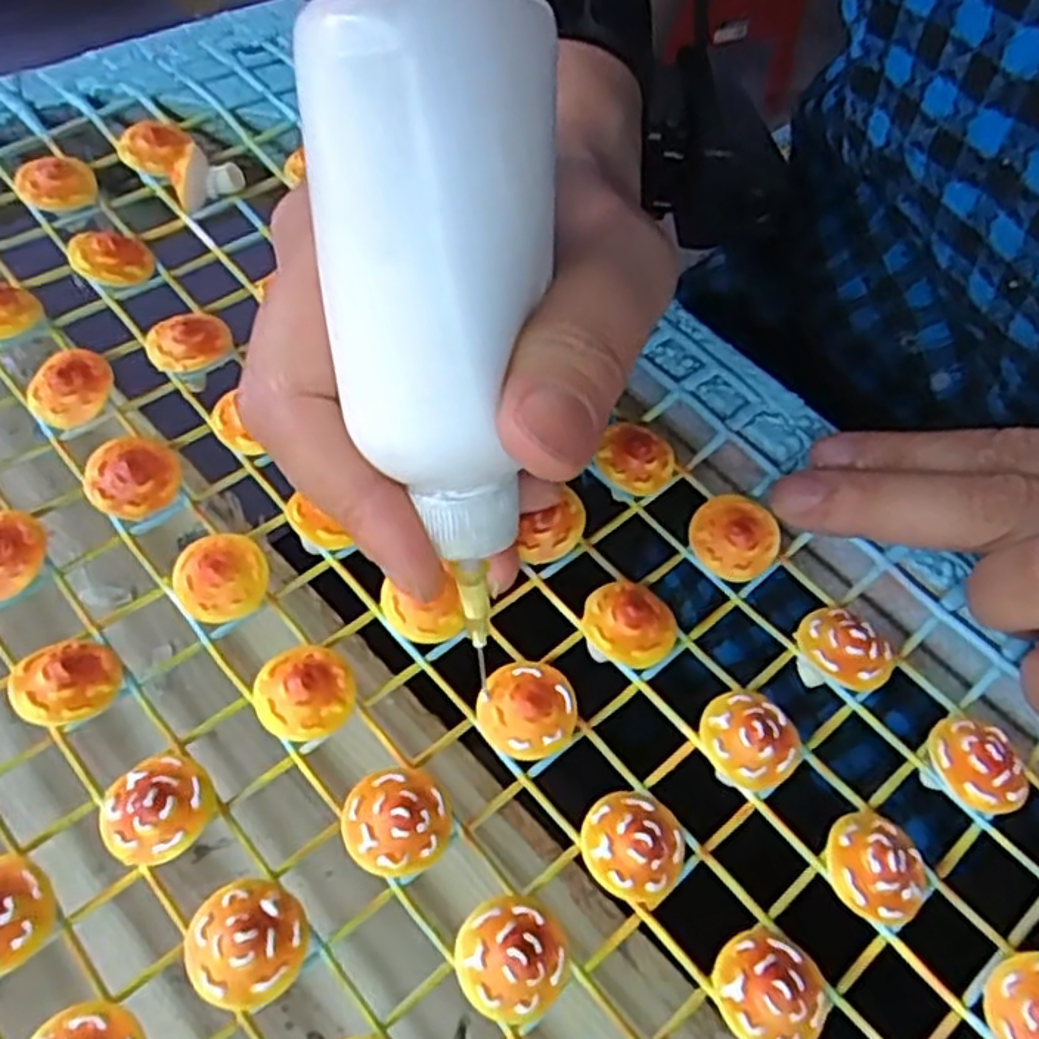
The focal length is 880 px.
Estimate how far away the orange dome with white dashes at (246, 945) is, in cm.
15.2
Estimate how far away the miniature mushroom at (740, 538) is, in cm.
20.4
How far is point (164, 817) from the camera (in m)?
0.160
